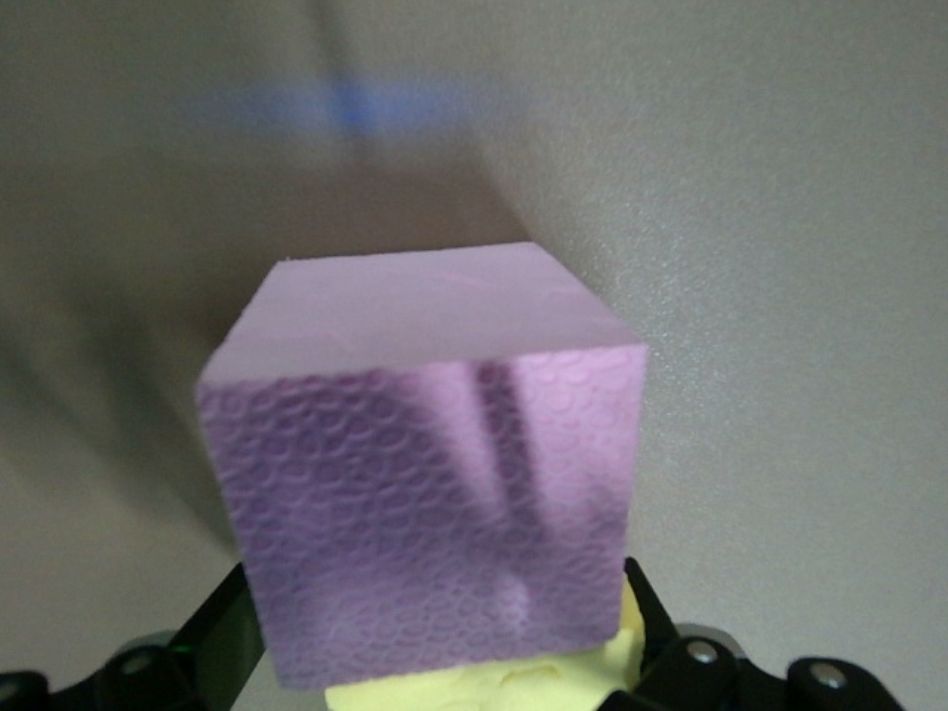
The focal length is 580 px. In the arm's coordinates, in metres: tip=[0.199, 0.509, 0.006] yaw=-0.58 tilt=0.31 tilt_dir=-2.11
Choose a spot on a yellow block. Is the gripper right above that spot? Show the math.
Yellow block: at (476, 683)
Going straight down, the gripper lands at: (441, 539)
Gap right in the image ≈ 0.009 m
Gap up in the image ≈ 0.019 m (as if seen from straight overhead; perspective puts the point's pixel below the landing spot)
Image right, in the arm's axes = (cos(yaw), sin(yaw)) = (cos(-0.58), sin(-0.58)) = (0.836, -0.548)
Image up, in the arm's axes = (-sin(yaw), cos(yaw)) = (0.548, 0.836)
Move = gap right × image right + gap up × image up = 0.009 × (0.836, -0.548) + 0.019 × (0.548, 0.836) = (0.018, 0.011) m
Goal = tip + move = (0.199, 0.509) + (0.018, 0.011) = (0.217, 0.520) m
Distance to move = √(0.018² + 0.011²) = 0.021 m
Lined up (within 0.02 m)? 0.021 ≥ 0.02, so no
